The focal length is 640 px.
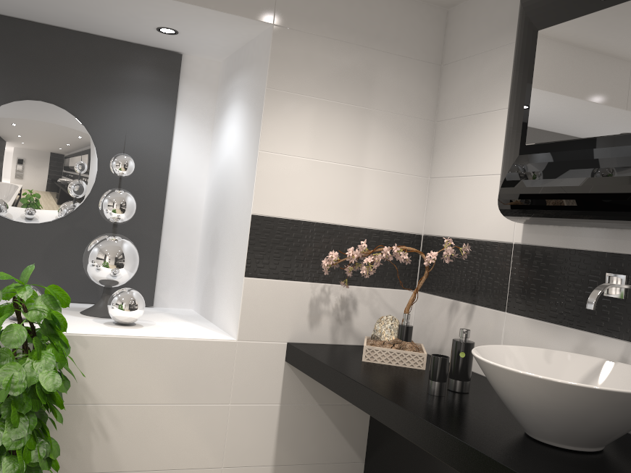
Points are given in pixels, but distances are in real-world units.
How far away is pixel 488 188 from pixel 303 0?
3.83ft

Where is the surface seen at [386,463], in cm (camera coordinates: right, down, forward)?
(32, 103, 294)

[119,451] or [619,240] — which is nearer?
[619,240]

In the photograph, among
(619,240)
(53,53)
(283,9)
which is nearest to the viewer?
(619,240)

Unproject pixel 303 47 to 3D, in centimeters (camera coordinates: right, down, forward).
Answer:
(-6, -85, 287)

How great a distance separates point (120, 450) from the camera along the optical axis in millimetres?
2637

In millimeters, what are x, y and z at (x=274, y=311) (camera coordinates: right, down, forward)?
(-186, 337, 2882)

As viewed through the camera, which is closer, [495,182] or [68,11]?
[495,182]

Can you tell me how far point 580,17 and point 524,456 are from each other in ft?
4.40

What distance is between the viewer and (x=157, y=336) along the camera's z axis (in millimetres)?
2685

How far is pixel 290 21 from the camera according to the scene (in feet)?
9.31

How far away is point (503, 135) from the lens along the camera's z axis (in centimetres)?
271

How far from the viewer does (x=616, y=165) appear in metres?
1.88

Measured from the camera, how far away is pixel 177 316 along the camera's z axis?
3.26 m

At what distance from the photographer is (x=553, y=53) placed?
213 cm

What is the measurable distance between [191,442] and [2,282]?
1281mm

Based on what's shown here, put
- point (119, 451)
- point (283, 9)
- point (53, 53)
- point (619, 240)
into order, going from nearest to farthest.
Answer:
point (619, 240), point (119, 451), point (283, 9), point (53, 53)

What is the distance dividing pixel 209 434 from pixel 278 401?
0.34 m

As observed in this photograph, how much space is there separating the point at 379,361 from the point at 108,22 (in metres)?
2.02

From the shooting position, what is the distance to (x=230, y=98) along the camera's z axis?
3321 millimetres

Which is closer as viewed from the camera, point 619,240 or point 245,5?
point 619,240

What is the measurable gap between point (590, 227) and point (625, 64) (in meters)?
0.60

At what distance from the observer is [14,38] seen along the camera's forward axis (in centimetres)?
312
